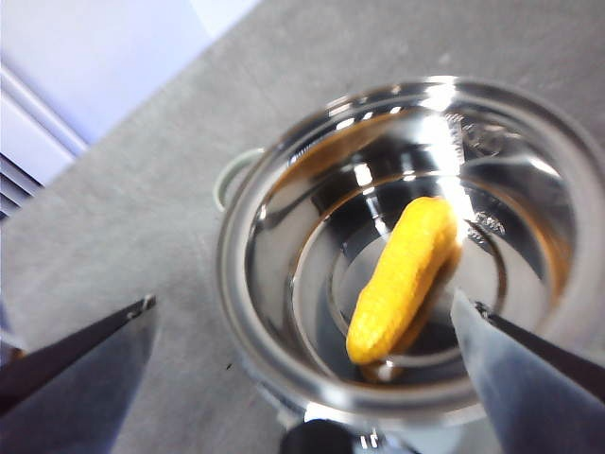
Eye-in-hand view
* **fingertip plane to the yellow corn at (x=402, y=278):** 13 centimetres
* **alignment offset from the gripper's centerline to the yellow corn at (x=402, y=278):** 6 centimetres right; 6 centimetres down
